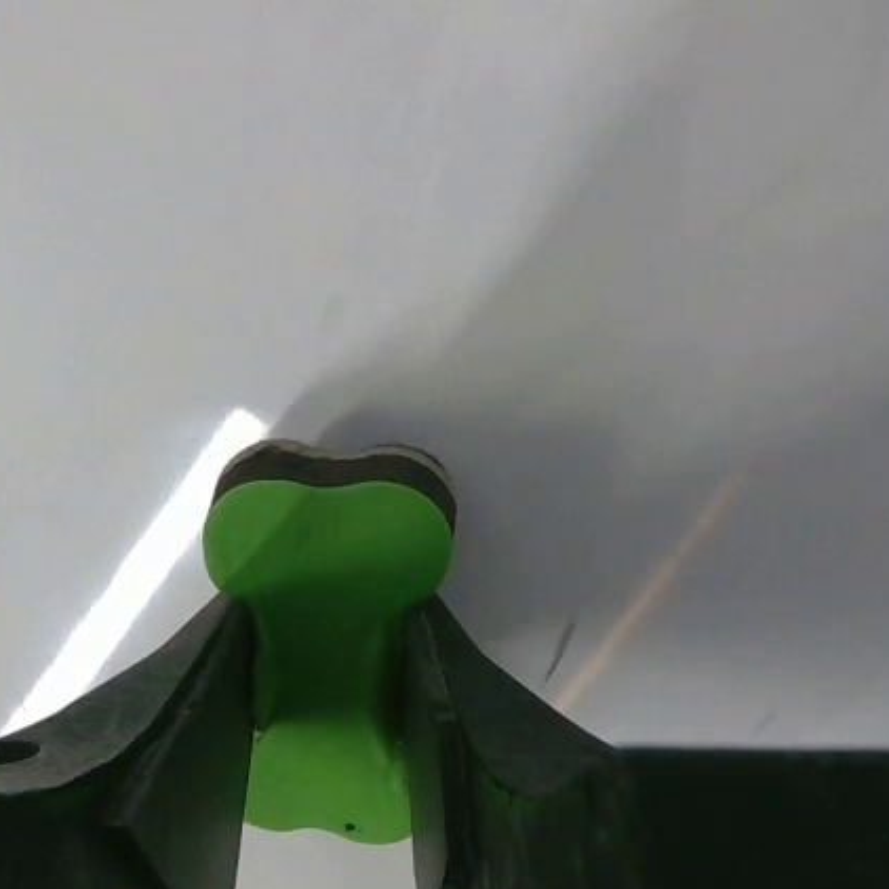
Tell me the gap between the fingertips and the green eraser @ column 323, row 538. Looks like 2.5 cm.
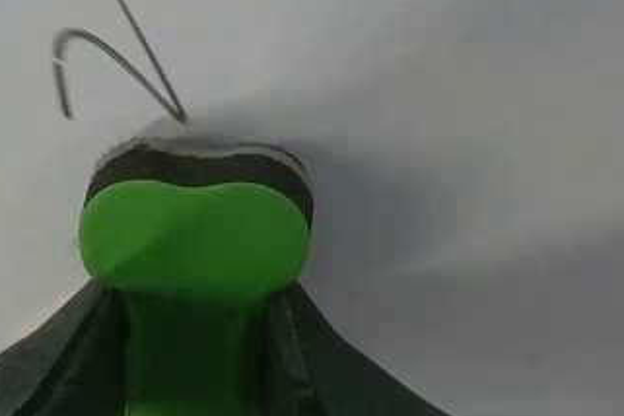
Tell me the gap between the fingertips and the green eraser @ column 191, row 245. Looks like 3.2 cm.
